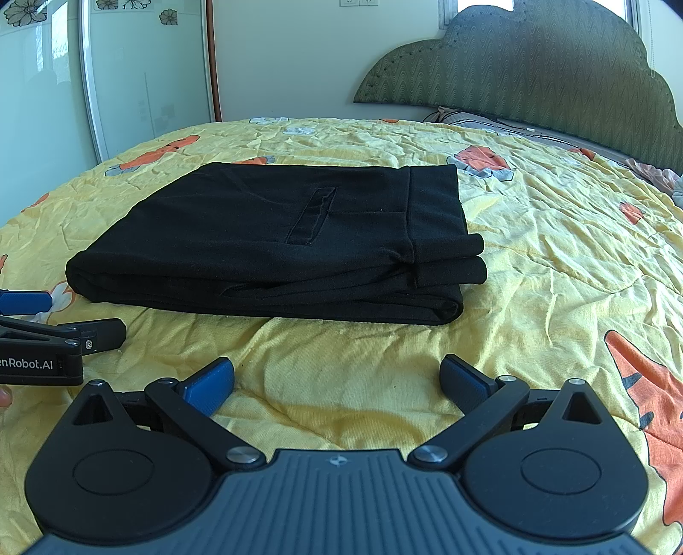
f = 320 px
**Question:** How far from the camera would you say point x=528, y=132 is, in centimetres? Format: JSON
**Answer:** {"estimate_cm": 92.0}

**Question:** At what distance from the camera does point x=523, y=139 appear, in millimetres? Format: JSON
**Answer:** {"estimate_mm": 594}

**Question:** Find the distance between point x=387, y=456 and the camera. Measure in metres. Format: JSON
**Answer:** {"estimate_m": 0.056}

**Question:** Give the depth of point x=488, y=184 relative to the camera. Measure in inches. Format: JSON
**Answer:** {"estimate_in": 12.9}

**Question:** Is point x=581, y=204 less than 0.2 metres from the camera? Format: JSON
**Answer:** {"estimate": false}

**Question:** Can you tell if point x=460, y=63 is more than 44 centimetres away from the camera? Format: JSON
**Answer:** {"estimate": true}

